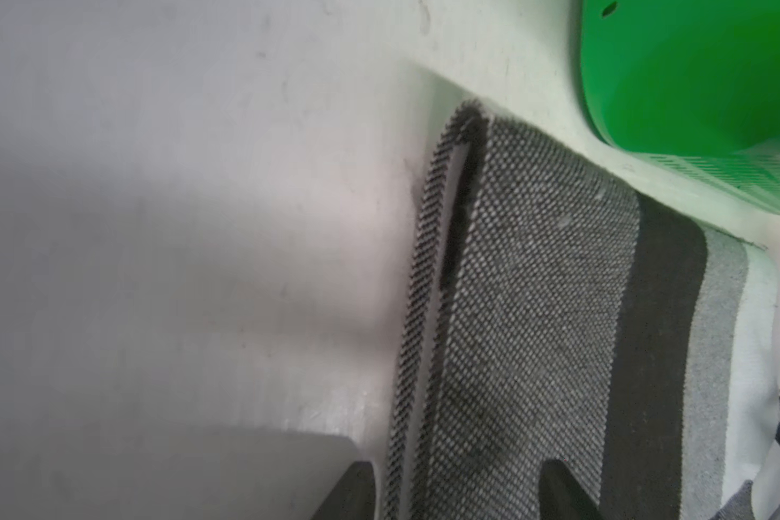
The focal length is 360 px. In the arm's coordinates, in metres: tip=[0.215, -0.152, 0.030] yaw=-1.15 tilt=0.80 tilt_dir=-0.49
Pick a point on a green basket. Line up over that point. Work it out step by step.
Green basket: at (752, 27)
Where the gripper would land: (423, 457)
Error right in the picture ~ 0.069 m
Error up in the picture ~ 0.106 m
Picture right, in the arm's axes = (cos(yaw), sin(yaw)) = (cos(-1.15), sin(-1.15)) = (0.408, -0.913)
Picture up, in the arm's axes = (-sin(yaw), cos(yaw)) = (0.913, 0.408)
Move = error right * picture right + error up * picture up = 0.069 * (0.408, -0.913) + 0.106 * (0.913, 0.408) = (0.125, -0.020) m
New position = tip + move = (0.215, -0.152) + (0.125, -0.020) = (0.340, -0.172) m
Length of the move = sqrt(0.125**2 + (-0.020)**2) = 0.127 m
Lined up before moving (within 0.02 m)? 0.127 >= 0.02, so no
